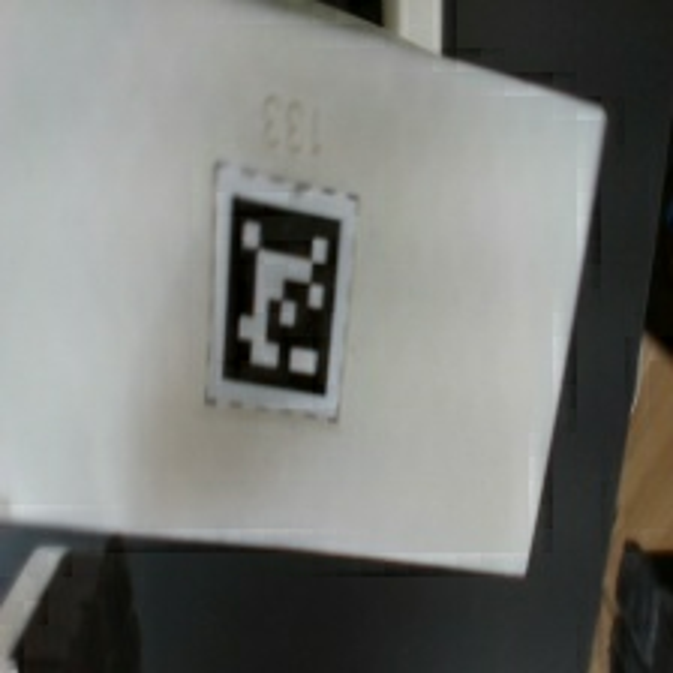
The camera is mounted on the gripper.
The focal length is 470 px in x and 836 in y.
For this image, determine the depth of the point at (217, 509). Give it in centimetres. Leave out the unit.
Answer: 9.0
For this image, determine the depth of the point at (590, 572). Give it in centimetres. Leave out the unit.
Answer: 35.7
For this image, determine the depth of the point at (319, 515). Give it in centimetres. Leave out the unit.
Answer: 9.4
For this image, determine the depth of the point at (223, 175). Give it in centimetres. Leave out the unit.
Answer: 7.9
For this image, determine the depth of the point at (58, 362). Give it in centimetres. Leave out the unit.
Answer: 8.0
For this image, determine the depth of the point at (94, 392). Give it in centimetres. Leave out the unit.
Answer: 8.2
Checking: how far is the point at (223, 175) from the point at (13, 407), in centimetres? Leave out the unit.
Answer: 4.2
